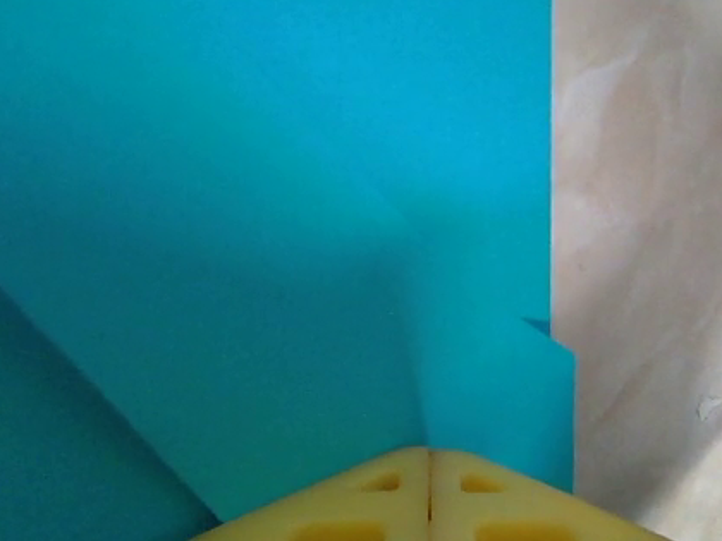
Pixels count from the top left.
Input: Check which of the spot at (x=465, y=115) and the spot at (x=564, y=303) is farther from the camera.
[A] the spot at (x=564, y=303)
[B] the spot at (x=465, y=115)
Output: [A]
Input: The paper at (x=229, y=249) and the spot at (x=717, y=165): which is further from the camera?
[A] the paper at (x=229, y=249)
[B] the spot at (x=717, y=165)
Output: [B]
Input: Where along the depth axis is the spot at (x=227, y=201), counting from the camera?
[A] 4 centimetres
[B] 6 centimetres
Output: [B]
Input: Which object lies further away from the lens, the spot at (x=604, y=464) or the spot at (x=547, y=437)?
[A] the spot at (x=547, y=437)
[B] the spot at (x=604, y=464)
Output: [B]
